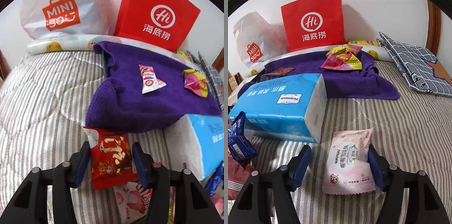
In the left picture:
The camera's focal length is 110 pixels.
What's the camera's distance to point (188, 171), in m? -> 0.059 meters.
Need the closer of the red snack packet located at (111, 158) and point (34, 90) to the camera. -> The red snack packet located at (111, 158).
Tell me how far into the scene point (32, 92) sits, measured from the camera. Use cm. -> 14.5 centimeters.
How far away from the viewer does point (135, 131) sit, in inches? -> 5.2 inches.
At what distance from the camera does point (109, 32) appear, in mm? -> 270 millimeters.
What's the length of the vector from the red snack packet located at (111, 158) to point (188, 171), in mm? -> 74 millimeters.
